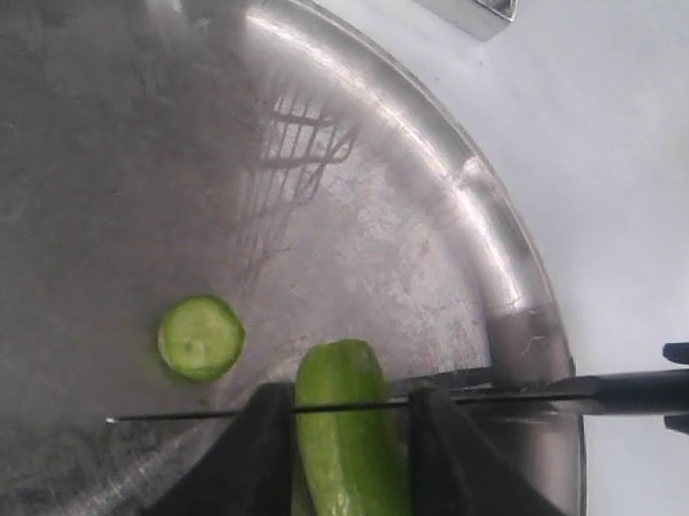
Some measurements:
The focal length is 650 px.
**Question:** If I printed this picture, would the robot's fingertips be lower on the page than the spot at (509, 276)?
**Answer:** Yes.

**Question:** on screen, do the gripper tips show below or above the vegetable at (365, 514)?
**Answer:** In the photo, the gripper tips are above the vegetable at (365, 514).

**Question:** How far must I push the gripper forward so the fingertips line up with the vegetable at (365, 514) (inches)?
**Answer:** It's 0.4 in.

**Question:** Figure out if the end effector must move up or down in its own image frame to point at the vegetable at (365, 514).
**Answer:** Down, in its own frame.

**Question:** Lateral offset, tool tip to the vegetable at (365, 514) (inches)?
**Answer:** Probably 0.1 in right.

